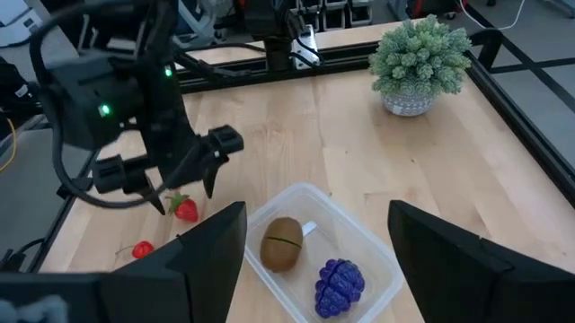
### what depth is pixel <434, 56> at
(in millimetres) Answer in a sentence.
From the lens, pixel <434, 56> is about 421 millimetres away.

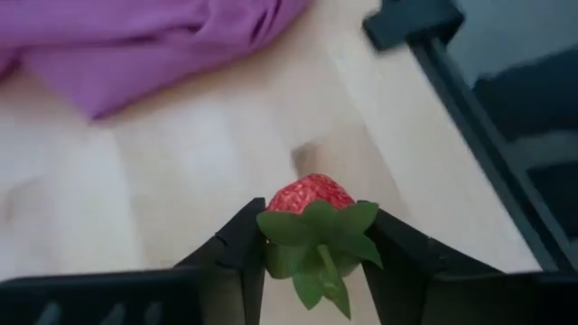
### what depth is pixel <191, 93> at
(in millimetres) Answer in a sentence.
From the lens, pixel <191, 93> is about 185 millimetres away.

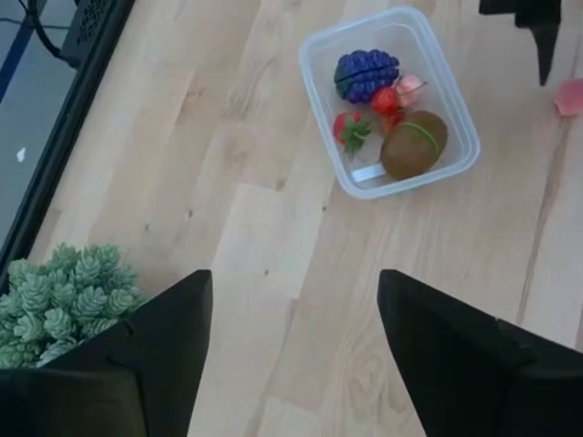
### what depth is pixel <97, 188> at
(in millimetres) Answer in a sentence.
From the lens, pixel <97, 188> is about 426 millimetres away.

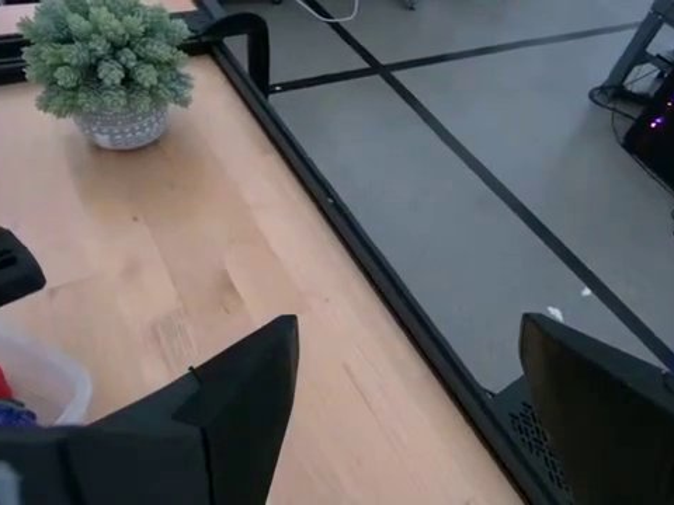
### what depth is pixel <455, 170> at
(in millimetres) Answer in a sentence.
From the lens, pixel <455, 170> is about 1872 millimetres away.

